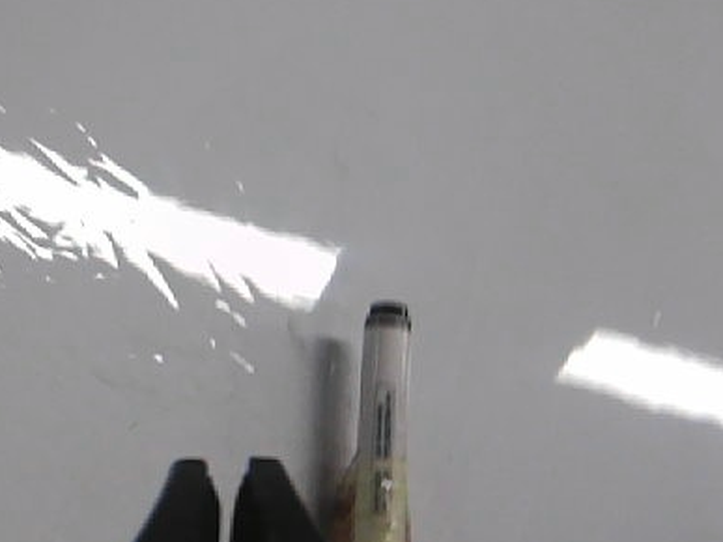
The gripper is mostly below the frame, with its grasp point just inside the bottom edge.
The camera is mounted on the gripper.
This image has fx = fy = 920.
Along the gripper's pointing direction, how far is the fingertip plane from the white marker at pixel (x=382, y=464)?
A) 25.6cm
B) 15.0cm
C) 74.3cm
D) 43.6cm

B) 15.0cm

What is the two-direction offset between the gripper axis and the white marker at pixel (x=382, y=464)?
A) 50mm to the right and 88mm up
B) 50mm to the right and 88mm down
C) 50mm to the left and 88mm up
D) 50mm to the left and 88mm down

B) 50mm to the right and 88mm down

